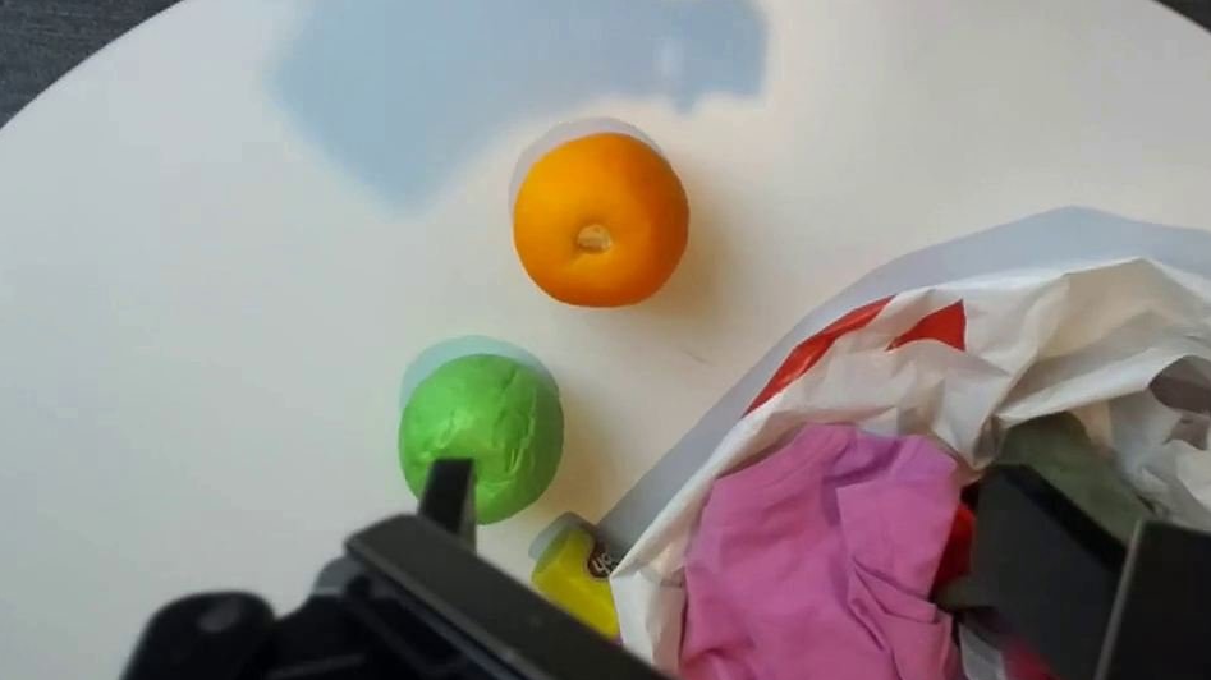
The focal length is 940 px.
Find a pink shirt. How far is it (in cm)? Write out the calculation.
Pixel: (819, 550)
Opposite edges: (684, 558), (940, 566)
Size in pixels = sqrt((940 - 684)^2 + (566 - 558)^2) = 256 px
Real size: about 11.7 cm
Distance = focal length * real size / size in pixels = 940 * 11.7 / 256 = 43.0 cm
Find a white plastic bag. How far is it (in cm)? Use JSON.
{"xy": [1072, 344], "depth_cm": 40.4}
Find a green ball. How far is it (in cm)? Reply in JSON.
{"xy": [486, 428], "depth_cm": 41.4}
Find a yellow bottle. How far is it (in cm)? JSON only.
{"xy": [570, 573], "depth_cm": 48.2}
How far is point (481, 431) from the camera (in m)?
0.414
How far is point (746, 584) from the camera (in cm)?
45.6
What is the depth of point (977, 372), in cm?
41.1
